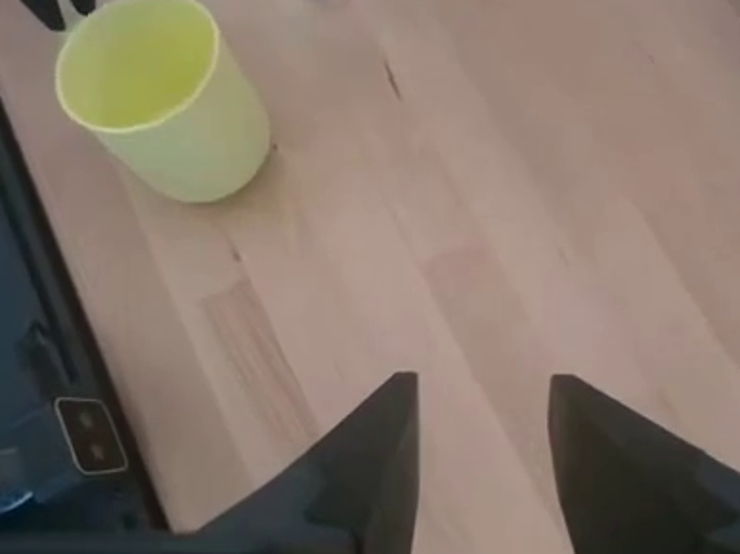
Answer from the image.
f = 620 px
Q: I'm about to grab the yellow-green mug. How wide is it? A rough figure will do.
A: Around 8 cm.
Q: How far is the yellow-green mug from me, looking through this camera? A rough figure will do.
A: Around 35 cm.
